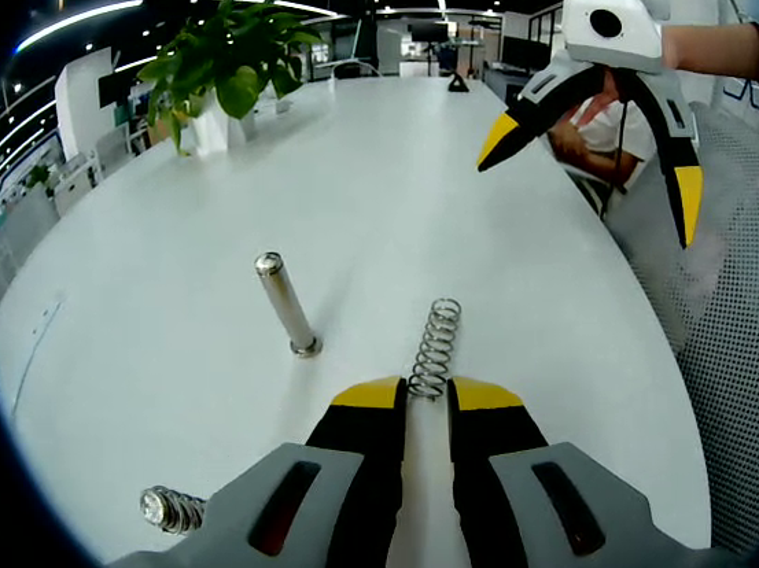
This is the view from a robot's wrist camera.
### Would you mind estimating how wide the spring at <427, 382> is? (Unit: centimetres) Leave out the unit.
1.6

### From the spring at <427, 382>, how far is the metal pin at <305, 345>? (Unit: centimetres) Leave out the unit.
6.1

